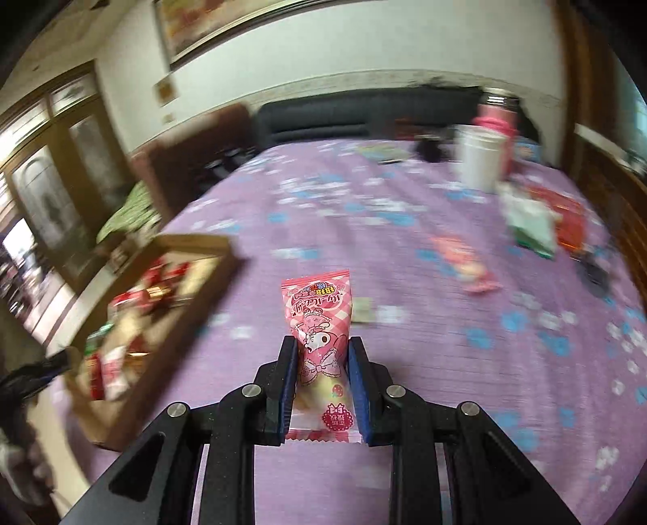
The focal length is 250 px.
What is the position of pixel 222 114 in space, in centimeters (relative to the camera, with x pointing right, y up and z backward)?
(-67.2, 113.5, -134.5)

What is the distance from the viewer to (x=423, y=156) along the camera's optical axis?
0.455m

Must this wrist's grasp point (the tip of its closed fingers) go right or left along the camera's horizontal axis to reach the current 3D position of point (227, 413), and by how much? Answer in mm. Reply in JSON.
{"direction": "left", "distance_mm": 30}

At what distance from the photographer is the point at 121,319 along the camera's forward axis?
0.274 m

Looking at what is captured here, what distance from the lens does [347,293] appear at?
13.3 cm

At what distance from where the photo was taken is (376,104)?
1.135 metres

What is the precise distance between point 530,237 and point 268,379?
13.39 inches

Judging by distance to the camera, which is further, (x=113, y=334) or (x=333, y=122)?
(x=333, y=122)

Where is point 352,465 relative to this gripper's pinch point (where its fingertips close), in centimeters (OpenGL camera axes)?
(2.3, -10.0, -1.3)

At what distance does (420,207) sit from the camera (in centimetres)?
33.3

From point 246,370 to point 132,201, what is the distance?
273.9cm

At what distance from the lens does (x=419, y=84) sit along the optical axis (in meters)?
1.098

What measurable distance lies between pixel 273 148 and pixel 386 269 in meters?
0.622

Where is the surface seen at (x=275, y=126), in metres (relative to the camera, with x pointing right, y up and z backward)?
(-0.296, 1.017, -1.417)

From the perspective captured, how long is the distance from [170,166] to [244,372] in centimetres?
138.6

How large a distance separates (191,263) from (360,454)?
32.5 cm

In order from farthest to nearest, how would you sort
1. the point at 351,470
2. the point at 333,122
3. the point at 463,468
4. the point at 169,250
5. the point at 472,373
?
the point at 333,122 → the point at 169,250 → the point at 472,373 → the point at 351,470 → the point at 463,468

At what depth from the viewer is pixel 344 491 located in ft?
0.420

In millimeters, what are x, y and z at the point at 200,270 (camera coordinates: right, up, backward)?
(-164, 11, -313)

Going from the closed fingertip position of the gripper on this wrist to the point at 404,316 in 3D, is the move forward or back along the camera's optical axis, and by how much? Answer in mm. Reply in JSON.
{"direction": "forward", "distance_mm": 96}

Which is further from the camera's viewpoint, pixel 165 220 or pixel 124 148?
pixel 124 148

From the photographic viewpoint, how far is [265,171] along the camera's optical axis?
0.565 meters

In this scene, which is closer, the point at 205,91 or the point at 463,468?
the point at 463,468

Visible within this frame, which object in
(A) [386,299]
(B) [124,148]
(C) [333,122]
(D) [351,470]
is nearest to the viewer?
(D) [351,470]

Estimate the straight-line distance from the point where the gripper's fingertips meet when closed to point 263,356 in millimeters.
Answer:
115

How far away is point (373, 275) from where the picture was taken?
0.267m

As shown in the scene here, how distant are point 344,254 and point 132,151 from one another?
139.78 inches
